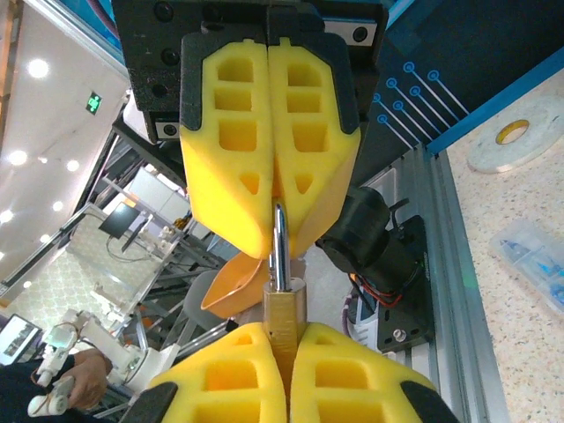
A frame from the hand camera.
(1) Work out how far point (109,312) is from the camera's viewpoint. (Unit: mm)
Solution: It's about 2896 millimetres away.
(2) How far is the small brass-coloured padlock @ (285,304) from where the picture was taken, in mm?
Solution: Depth: 81 millimetres.
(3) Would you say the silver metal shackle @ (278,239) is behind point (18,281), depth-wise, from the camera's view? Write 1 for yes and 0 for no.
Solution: 0
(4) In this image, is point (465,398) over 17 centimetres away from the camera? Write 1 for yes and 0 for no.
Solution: 1
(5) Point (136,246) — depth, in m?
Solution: 3.360 metres or so.
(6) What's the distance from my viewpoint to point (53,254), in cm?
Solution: I'd estimate 368.7 centimetres.
